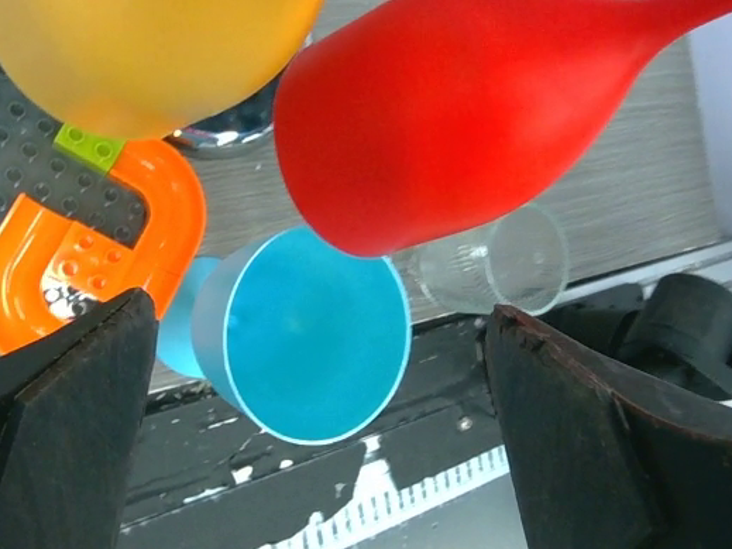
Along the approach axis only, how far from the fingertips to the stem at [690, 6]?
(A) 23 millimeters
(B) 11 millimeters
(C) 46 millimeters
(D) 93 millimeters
(C) 46 millimeters
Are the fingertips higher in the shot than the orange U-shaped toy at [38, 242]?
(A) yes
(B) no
(B) no
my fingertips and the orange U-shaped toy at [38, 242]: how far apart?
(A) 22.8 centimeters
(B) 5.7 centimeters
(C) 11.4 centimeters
(A) 22.8 centimeters
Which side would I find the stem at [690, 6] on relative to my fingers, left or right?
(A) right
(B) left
(A) right
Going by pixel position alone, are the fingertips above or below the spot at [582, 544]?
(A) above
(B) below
(A) above
